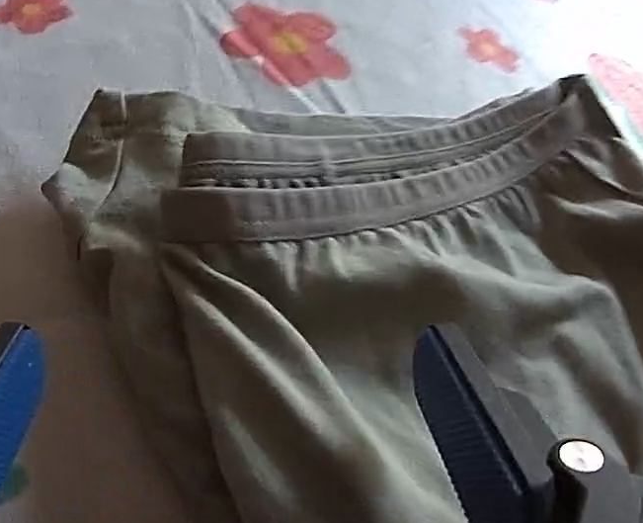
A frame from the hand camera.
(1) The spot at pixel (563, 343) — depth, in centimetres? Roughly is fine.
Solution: Looks like 17 cm.
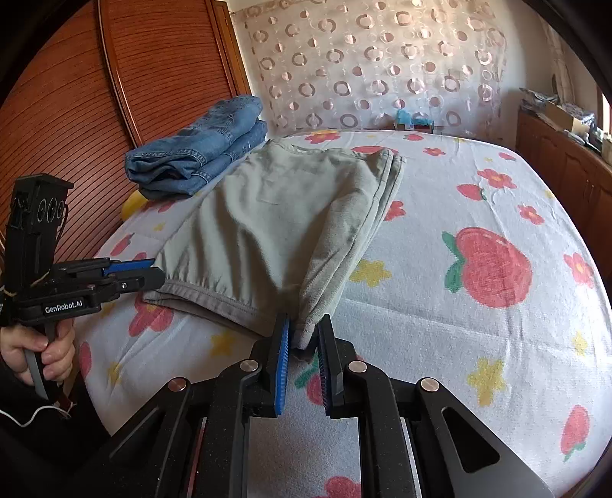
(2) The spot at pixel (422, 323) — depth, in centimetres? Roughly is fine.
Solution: Looks like 13 cm.
